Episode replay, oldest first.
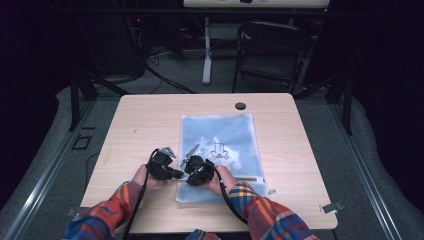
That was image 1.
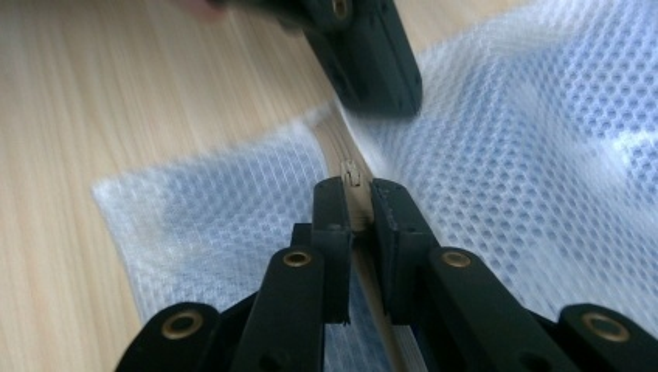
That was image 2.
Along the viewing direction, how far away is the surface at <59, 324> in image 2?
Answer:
Its depth is about 12.6 cm.
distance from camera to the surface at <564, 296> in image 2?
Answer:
Roughly 10.4 cm from the viewpoint.
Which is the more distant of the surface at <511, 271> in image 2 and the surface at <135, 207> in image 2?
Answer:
That's the surface at <135, 207> in image 2.
